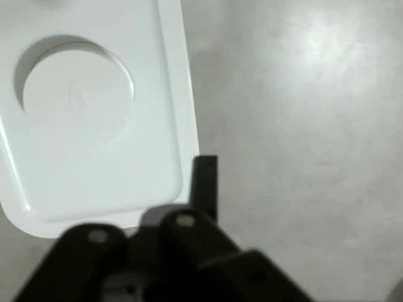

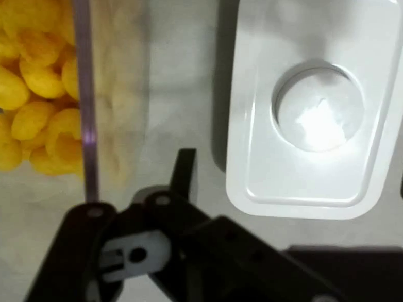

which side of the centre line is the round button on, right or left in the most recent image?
right
